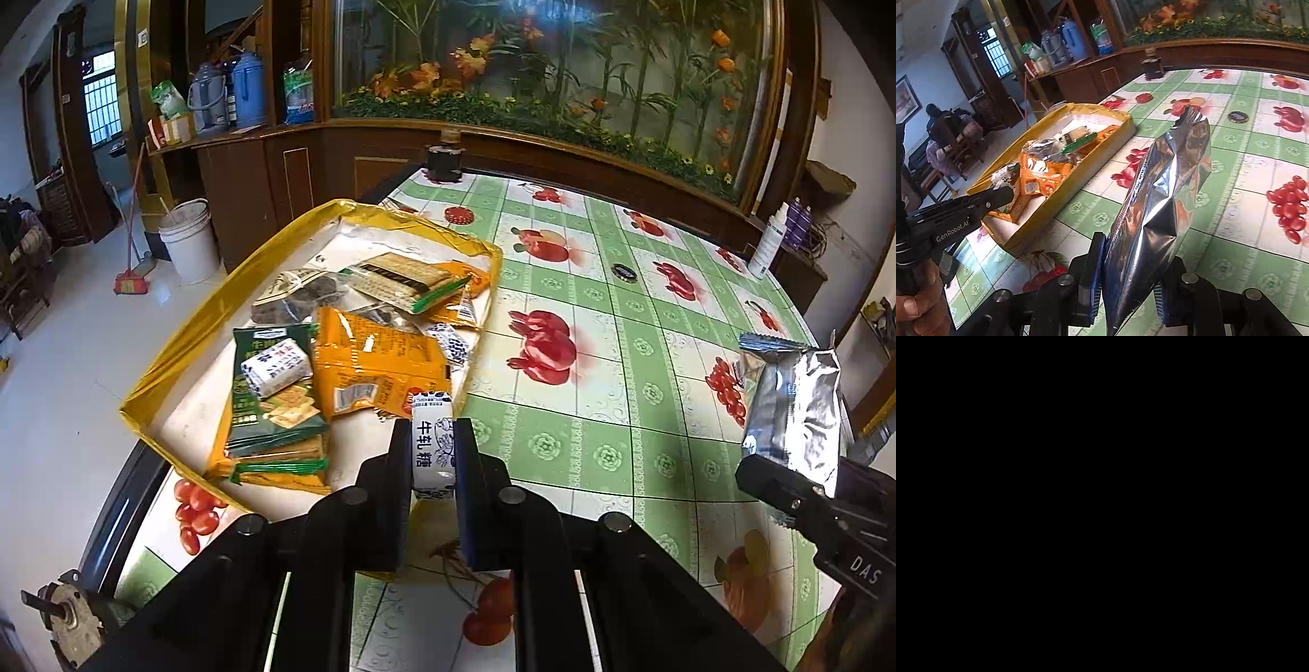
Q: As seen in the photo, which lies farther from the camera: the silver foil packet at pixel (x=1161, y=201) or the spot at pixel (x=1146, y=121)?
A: The spot at pixel (x=1146, y=121)
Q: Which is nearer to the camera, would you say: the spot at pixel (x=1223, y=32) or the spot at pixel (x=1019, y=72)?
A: The spot at pixel (x=1223, y=32)
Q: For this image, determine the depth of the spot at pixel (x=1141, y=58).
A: 128.5 centimetres
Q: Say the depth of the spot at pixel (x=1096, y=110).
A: 42.6 centimetres
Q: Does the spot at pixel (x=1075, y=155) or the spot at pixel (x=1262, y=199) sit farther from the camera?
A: The spot at pixel (x=1075, y=155)
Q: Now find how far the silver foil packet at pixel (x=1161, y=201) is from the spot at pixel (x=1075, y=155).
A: 28.8 centimetres
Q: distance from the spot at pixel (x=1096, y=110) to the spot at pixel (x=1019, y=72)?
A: 211.9 centimetres
